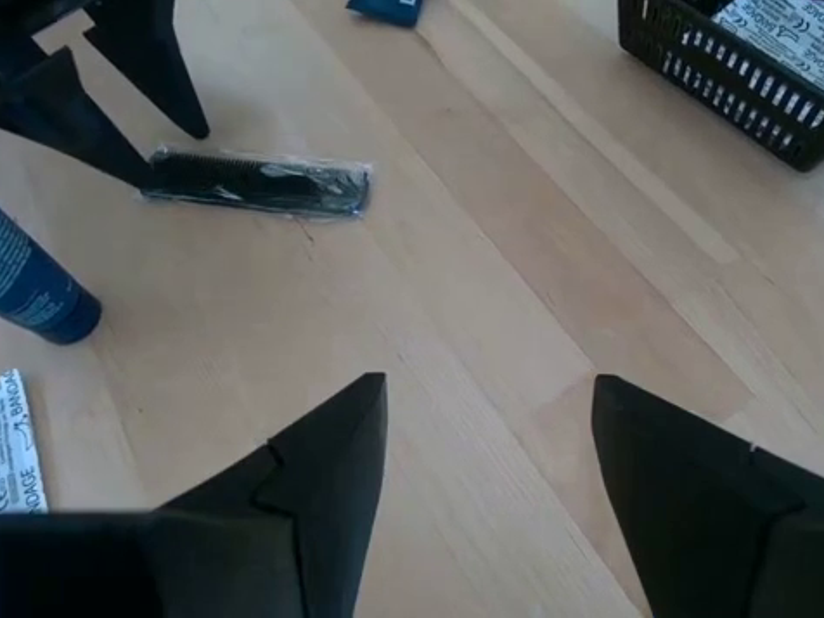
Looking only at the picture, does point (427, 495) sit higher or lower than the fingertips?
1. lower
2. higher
1
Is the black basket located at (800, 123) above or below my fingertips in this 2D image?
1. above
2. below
1
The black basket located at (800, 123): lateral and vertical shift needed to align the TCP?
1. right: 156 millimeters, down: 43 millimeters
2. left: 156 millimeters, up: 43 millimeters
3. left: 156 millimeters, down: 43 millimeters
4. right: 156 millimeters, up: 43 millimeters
4
